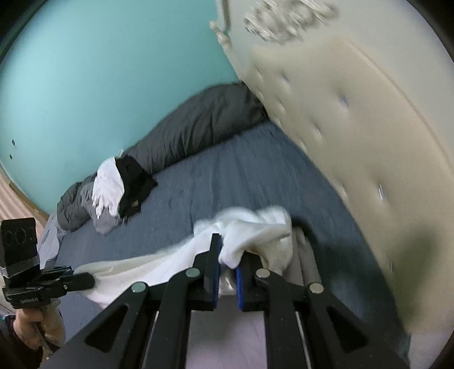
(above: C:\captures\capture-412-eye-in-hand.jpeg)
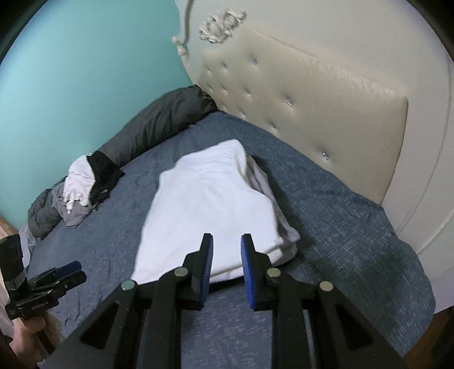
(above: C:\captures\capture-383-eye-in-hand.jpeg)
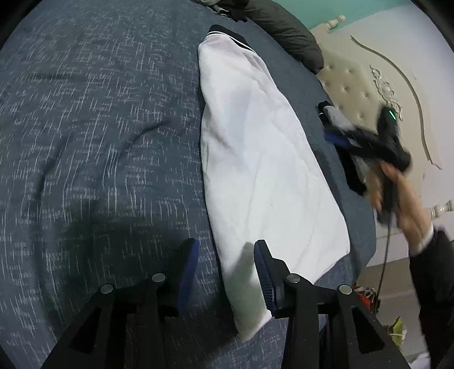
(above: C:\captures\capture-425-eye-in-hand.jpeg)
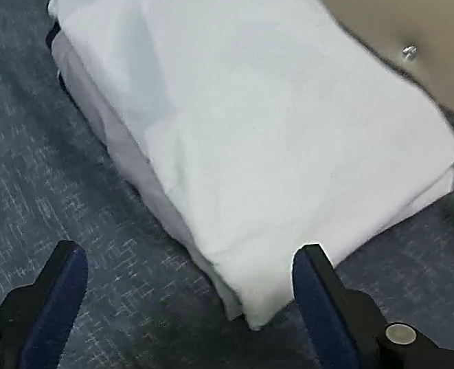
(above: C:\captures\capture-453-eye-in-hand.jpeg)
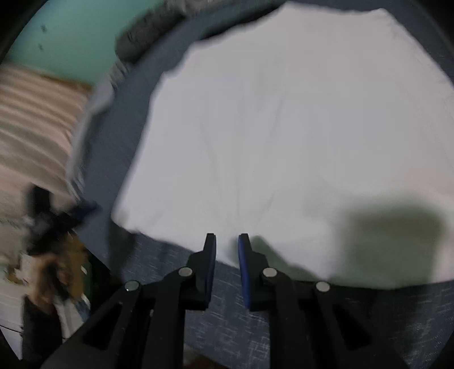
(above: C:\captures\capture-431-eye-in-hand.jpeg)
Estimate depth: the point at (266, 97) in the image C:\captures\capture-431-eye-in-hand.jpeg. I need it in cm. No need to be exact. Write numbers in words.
Seventeen centimetres

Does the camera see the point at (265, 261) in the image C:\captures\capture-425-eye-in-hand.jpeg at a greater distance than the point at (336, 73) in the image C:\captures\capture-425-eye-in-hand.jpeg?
No

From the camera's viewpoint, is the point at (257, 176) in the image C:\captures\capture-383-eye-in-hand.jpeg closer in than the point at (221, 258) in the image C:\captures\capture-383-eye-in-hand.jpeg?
No

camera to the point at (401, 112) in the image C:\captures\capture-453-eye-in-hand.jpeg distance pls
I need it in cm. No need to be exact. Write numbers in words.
Thirty-two centimetres

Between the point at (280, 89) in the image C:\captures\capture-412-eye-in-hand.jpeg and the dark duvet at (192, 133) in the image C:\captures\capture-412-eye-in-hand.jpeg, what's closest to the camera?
The point at (280, 89) in the image C:\captures\capture-412-eye-in-hand.jpeg

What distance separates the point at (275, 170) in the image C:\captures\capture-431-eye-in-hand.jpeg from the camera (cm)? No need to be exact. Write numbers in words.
Sixteen centimetres

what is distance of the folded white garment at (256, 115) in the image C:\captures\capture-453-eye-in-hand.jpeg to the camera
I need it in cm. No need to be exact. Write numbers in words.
Twenty-nine centimetres

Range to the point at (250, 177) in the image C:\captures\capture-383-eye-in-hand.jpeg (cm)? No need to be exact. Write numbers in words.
Twenty-nine centimetres

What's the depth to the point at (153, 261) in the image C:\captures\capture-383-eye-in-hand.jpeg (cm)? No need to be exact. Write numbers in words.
Twenty-two centimetres

